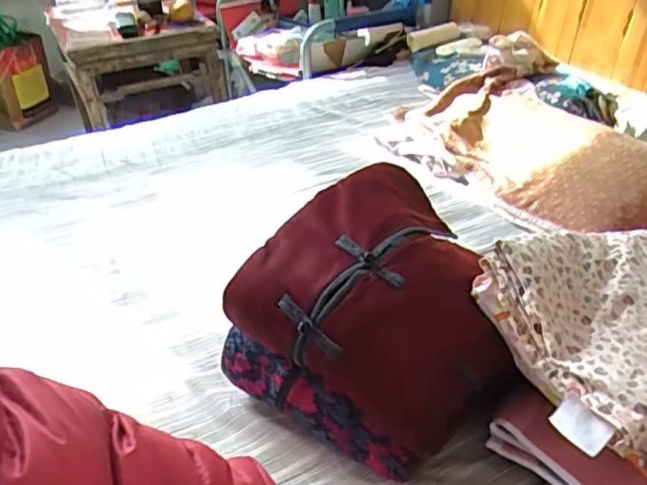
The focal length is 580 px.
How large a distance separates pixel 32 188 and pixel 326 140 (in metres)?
0.614

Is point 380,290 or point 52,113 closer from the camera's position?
point 380,290

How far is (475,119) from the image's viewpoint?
1.204 meters

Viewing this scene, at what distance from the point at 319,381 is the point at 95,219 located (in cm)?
62.8

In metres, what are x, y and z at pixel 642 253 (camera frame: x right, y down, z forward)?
(0.345, 0.012, 0.608)

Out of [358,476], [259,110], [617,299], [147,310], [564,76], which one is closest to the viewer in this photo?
[617,299]

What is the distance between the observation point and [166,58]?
1.817m

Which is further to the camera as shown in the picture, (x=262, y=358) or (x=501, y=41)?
(x=501, y=41)

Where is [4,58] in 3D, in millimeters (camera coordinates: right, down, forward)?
(-1269, -734, 2393)

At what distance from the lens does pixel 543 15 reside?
4.708 feet

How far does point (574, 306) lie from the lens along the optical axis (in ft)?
1.775

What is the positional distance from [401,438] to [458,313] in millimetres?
140

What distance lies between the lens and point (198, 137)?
1.348 meters

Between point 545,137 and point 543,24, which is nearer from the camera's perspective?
point 545,137

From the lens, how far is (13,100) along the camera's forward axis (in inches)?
98.45

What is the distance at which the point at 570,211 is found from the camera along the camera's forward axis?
945 millimetres

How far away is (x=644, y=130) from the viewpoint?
120.0cm

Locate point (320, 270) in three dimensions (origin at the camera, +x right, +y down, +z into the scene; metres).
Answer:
(-0.003, 0.028, 0.593)

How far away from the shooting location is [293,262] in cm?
61.2

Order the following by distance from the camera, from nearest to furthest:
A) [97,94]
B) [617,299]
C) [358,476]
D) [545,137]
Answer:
[617,299], [358,476], [545,137], [97,94]

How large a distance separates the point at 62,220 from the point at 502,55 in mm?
992

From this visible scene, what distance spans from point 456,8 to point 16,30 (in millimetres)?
1625

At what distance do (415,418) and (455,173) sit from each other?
0.708 metres
